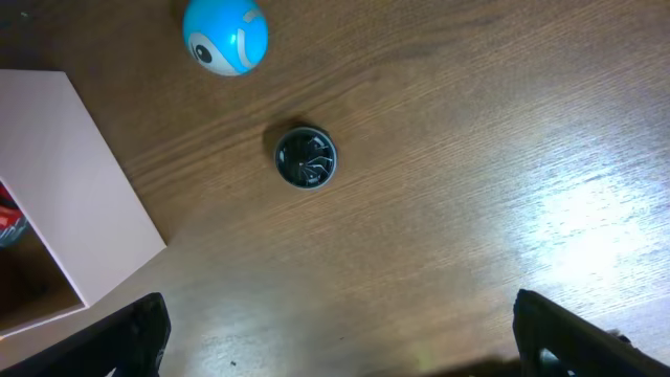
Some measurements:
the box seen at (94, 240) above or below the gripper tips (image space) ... above
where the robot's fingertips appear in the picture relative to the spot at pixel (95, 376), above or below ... above
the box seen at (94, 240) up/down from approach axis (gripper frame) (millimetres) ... down: 77
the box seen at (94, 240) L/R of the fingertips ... left
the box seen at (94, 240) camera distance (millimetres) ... 265
